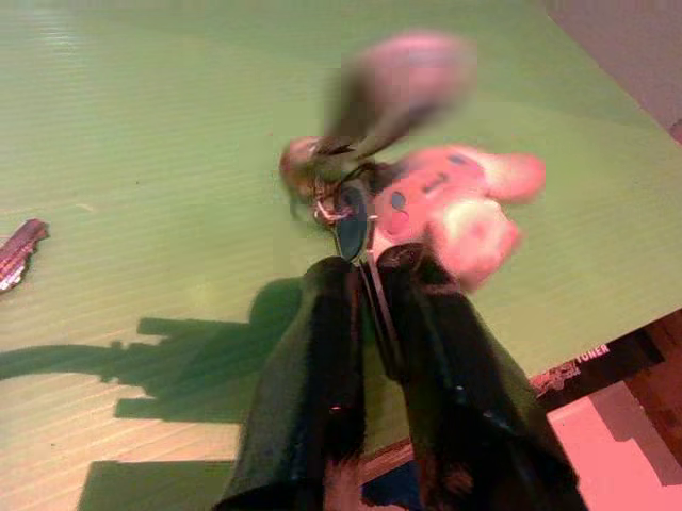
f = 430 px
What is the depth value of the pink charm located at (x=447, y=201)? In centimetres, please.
The camera is 11.2 centimetres from the pink charm located at (x=447, y=201).
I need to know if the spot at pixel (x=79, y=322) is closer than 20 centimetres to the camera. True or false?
True.
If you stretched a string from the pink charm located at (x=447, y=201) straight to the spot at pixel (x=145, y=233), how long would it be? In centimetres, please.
Around 7.9 centimetres.
